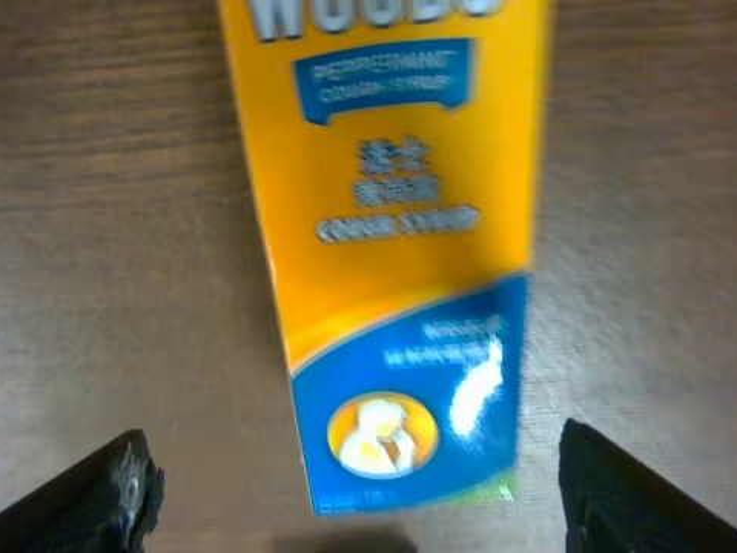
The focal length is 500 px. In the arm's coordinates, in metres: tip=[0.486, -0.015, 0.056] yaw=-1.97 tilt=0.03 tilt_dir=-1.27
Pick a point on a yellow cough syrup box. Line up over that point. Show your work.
Yellow cough syrup box: at (389, 86)
Going straight down, the gripper lands at: (332, 381)
Error right in the picture ≈ 0.010 m
Error up in the picture ≈ 0.065 m
Picture right, in the arm's axes = (cos(yaw), sin(yaw)) = (cos(-1.97), sin(-1.97)) = (-0.389, -0.921)
Picture up, in the arm's axes = (-sin(yaw), cos(yaw)) = (0.921, -0.389)
Move = error right × picture right + error up × picture up = 0.010 × (-0.389, -0.921) + 0.065 × (0.921, -0.389) = (0.056, -0.034) m
Target = tip + move = (0.486, -0.015) + (0.056, -0.034) = (0.542, -0.049) m
Length of the move = √(0.056² + (-0.034)²) = 0.066 m
Lined up before the move (within 0.02 m)? 0.066 ≥ 0.02, so no
